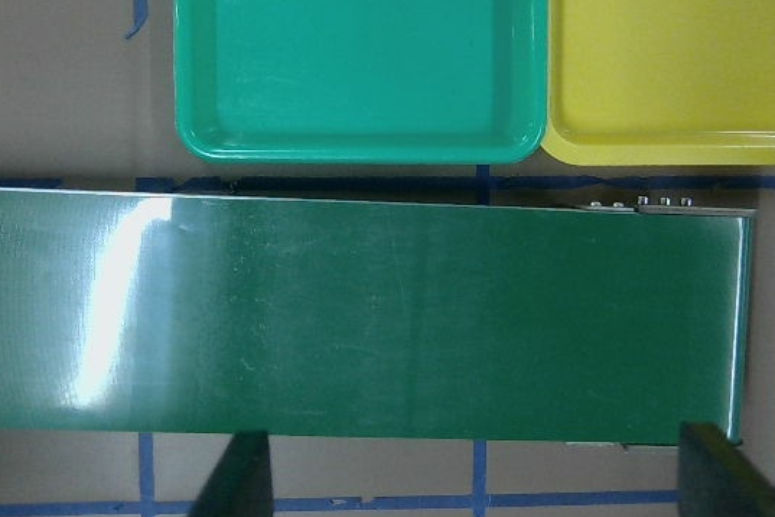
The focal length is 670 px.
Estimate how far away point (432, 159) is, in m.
0.456
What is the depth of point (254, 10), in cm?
47.2
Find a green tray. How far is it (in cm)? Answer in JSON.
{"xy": [364, 0], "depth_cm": 47.4}
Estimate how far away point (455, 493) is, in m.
0.500
